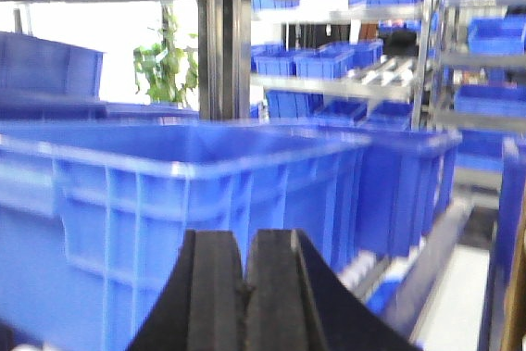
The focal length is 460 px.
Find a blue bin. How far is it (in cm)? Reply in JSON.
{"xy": [489, 100], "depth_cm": 224.1}
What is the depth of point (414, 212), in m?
0.63
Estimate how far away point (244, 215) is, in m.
0.34
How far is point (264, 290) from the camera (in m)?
0.09
